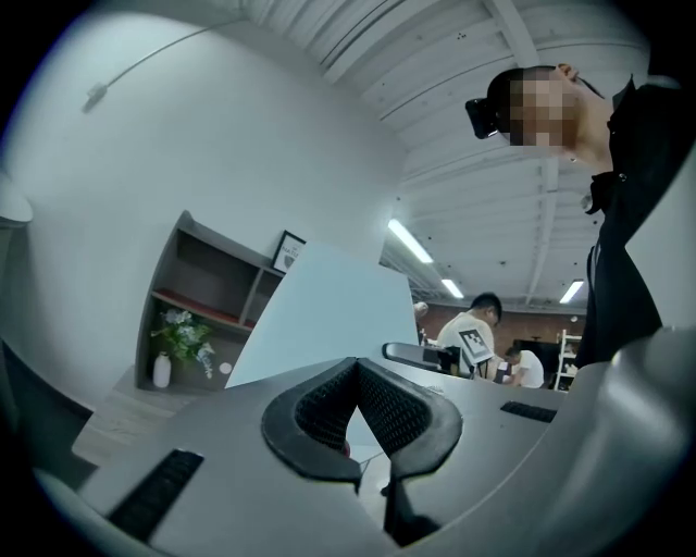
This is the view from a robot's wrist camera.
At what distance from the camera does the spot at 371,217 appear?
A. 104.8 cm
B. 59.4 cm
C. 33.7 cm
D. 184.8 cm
A

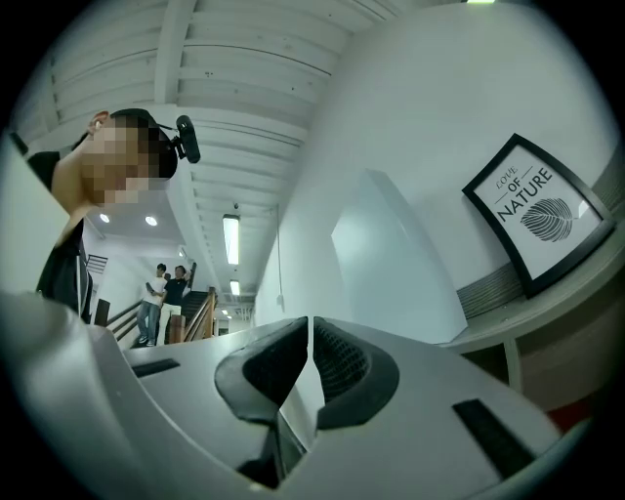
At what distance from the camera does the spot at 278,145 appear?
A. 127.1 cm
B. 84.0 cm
A

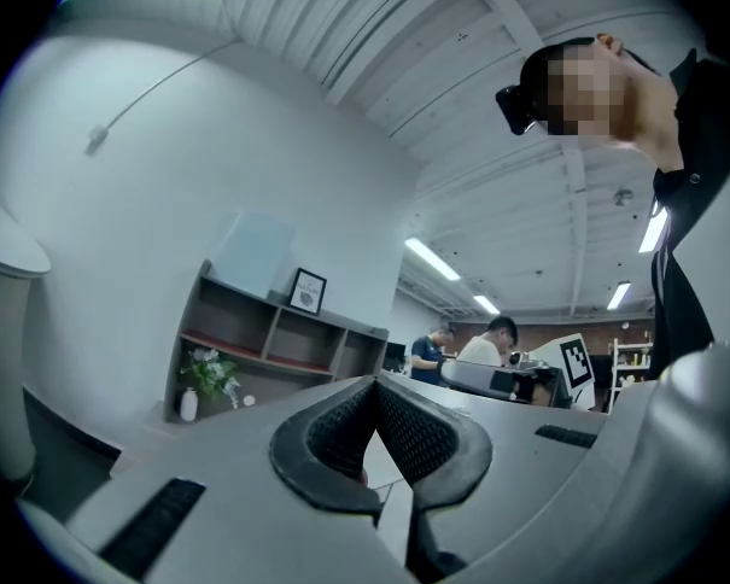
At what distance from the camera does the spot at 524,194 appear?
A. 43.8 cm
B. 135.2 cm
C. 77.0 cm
B

